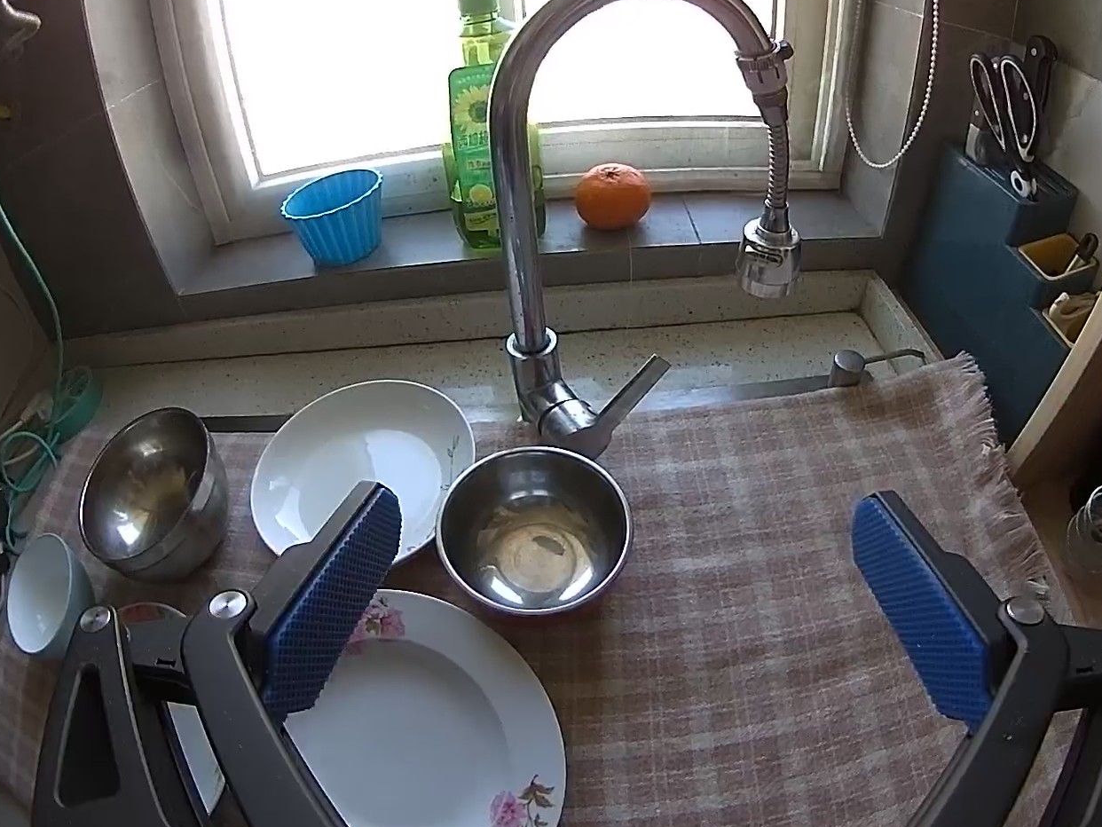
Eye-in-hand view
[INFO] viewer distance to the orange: 19.9 in
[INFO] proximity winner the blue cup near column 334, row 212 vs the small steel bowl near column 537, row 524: the small steel bowl
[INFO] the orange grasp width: 2.9 in
